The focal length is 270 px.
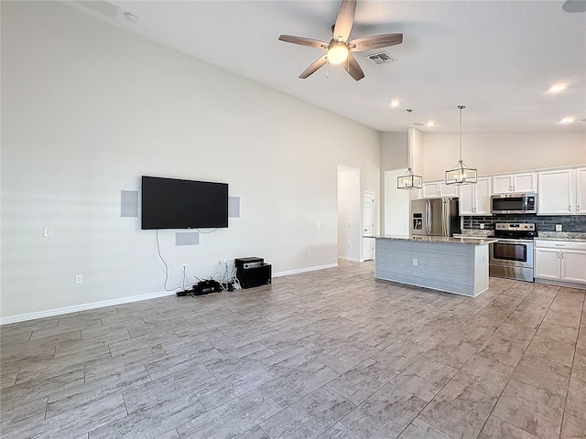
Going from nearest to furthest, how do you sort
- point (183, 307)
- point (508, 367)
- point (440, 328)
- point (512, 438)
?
point (512, 438)
point (508, 367)
point (440, 328)
point (183, 307)

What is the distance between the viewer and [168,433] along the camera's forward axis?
1655 mm

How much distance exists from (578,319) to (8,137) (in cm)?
766

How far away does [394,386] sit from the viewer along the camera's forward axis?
2133 mm

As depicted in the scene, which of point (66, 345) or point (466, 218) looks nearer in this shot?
point (66, 345)

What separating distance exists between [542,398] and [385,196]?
707 centimetres

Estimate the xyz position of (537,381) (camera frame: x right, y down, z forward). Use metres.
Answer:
(2.01, 1.34, 2.21)

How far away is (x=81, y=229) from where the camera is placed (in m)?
3.79

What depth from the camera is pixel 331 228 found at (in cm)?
723

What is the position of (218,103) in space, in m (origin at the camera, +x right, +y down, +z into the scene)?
(-1.41, -2.19, 5.10)

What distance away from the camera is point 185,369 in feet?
7.80

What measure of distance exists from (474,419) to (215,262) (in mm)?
4287

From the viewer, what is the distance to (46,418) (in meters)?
1.80

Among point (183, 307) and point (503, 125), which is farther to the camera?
point (503, 125)

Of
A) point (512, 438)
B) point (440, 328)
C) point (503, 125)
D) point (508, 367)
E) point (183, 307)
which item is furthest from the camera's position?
point (503, 125)

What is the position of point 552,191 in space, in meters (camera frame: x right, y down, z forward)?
(5.28, -0.57, 5.48)

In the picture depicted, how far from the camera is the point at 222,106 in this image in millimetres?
5156

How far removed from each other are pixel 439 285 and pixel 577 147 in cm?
430

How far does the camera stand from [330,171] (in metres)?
7.18

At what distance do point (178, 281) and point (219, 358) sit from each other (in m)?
2.49

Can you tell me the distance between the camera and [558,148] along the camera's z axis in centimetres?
580

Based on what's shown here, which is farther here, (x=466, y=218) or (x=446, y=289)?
(x=466, y=218)

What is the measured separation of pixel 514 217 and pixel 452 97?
3.33 meters
